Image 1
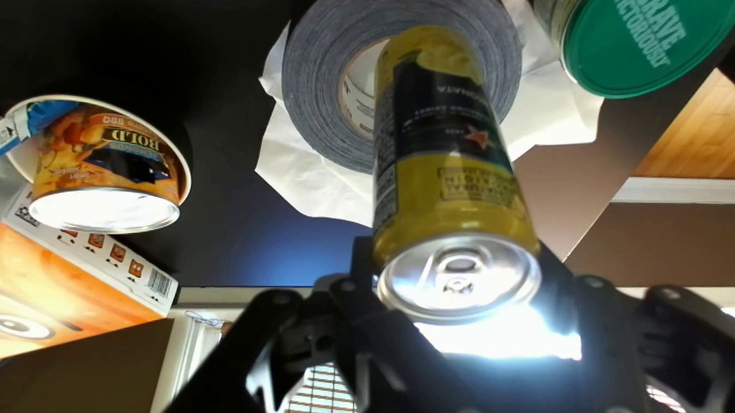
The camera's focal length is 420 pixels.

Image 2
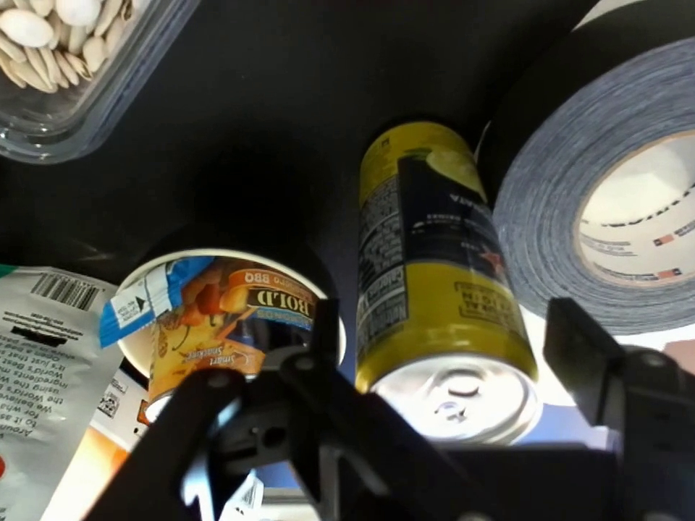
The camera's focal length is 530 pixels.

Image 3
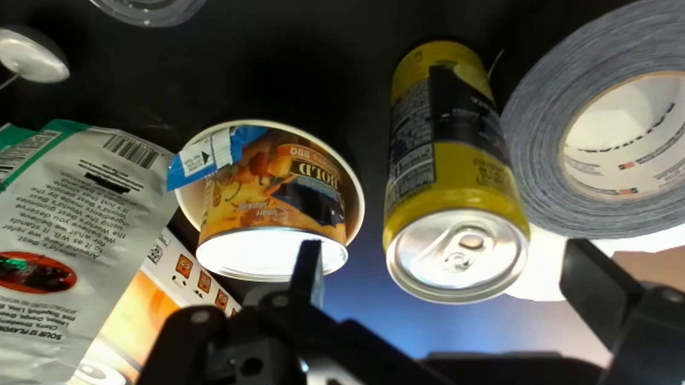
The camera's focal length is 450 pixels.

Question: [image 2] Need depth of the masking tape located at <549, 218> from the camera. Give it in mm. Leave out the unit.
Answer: 235

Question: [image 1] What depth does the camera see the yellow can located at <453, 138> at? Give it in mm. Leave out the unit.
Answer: 151

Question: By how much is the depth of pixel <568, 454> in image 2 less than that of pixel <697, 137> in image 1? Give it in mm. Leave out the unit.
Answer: 1224

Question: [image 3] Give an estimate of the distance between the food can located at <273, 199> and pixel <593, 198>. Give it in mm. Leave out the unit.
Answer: 188

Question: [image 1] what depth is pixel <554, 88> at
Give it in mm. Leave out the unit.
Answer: 316

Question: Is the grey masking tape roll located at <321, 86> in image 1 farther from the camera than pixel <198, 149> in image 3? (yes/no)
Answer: yes

